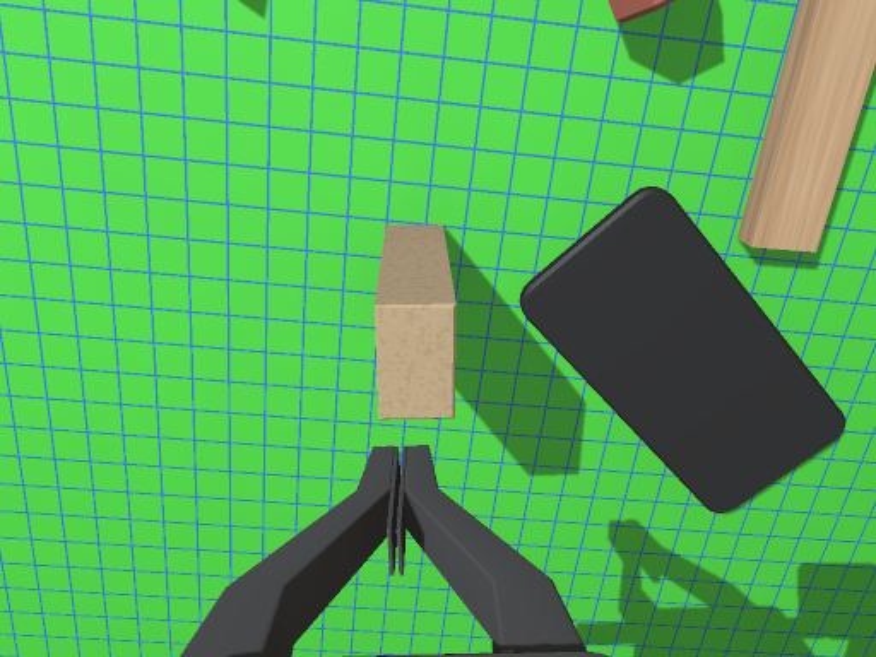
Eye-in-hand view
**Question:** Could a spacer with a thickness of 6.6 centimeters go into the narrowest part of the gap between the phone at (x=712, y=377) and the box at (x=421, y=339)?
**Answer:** No.

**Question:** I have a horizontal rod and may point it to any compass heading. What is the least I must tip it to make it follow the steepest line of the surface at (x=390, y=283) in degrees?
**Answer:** 90

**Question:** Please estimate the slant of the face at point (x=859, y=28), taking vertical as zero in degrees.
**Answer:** 90

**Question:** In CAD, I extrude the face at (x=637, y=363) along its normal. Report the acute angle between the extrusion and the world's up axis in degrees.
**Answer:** 0

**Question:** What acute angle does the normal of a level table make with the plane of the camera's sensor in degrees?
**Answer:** 67

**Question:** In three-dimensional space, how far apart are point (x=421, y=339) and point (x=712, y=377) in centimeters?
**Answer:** 16.4

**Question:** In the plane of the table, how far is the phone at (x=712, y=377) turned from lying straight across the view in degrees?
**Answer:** 47

